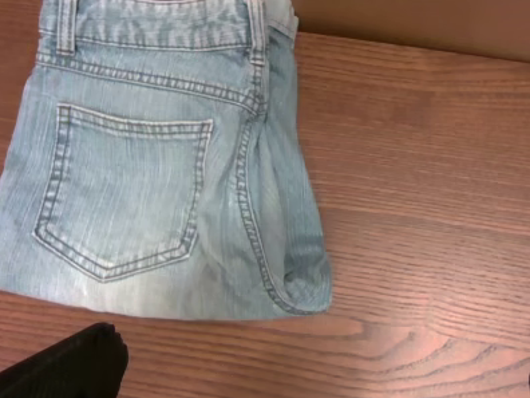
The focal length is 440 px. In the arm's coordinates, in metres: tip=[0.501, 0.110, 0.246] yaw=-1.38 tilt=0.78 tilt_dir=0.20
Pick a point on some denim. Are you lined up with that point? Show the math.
Denim: pixel (153, 221)
Going straight down, the gripper lands at: (328, 343)
Gap right in the image ≈ -0.135 m
Gap up in the image ≈ 0.088 m
Image right, in the arm's axes = (cos(yaw), sin(yaw)) = (cos(-1.38), sin(-1.38)) = (0.190, -0.982)
Image up, in the arm's axes = (-sin(yaw), cos(yaw)) = (0.982, 0.190)
Move = gap right * image right + gap up * image up = -0.135 * (0.190, -0.982) + 0.088 * (0.982, 0.190) = (0.061, 0.149) m
Target = tip + move = (0.501, 0.110) + (0.061, 0.149) = (0.562, 0.259) m
Distance to move = sqrt(0.061^2 + 0.149^2) = 0.161 m
Lined up (within 0.02 m)? 0.161 >= 0.02, so no
